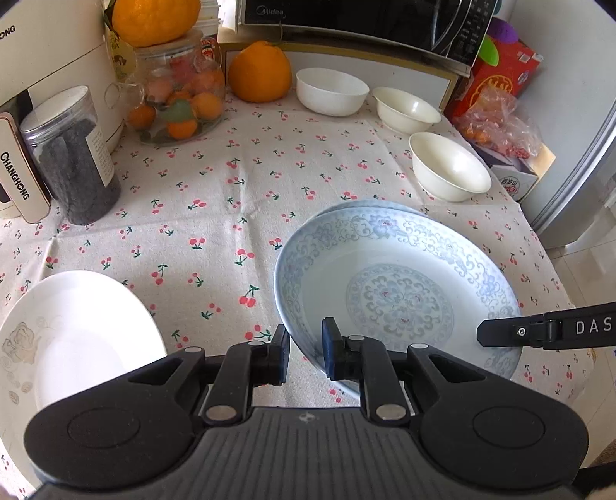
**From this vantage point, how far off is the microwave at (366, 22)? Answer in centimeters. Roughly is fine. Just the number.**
35

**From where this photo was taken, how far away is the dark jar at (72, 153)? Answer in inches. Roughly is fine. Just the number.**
7

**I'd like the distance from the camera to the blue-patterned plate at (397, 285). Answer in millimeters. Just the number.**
202

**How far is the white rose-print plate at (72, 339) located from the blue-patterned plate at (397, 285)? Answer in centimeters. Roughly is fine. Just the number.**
25

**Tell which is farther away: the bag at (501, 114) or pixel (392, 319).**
bag at (501, 114)

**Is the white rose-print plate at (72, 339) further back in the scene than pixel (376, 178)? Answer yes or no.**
no

